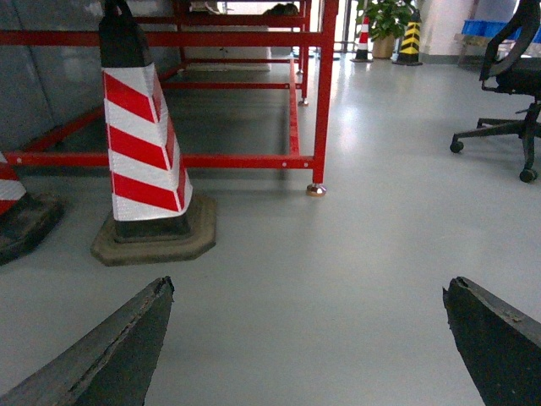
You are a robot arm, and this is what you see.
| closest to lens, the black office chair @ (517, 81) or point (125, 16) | point (125, 16) |
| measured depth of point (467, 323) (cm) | 8.7 |
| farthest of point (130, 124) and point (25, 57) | point (25, 57) |
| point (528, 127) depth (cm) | 158.6 |
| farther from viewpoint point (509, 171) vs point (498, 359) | point (509, 171) |
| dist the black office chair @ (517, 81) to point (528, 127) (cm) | 28.3 |
